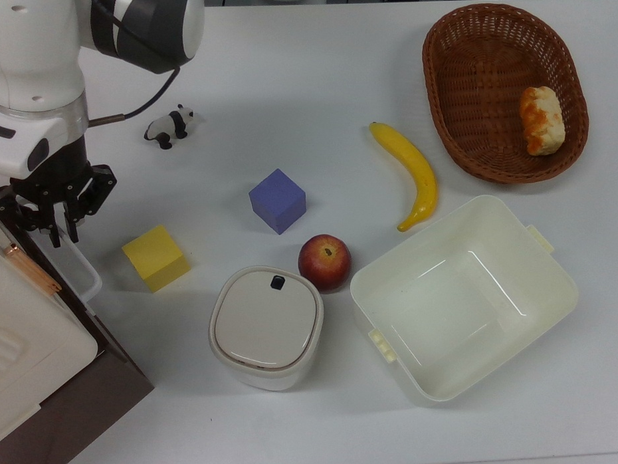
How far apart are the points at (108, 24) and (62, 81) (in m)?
0.069
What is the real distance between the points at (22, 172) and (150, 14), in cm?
18.3
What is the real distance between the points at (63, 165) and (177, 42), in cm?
17.6
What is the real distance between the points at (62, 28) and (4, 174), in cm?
14.2
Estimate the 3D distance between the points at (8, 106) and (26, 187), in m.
0.126
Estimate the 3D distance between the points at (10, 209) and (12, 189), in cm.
2.3
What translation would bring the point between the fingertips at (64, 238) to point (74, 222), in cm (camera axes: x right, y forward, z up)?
2.5, -2.7, 2.0
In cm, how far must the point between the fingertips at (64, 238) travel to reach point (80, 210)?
5.5
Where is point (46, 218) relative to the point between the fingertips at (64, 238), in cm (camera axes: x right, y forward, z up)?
0.5, -5.6, 2.4
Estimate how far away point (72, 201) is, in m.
0.675
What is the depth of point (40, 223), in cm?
68.6
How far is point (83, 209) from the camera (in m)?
0.708
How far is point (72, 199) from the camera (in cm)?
67.4
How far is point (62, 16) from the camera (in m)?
0.497
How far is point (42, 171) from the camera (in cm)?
60.1
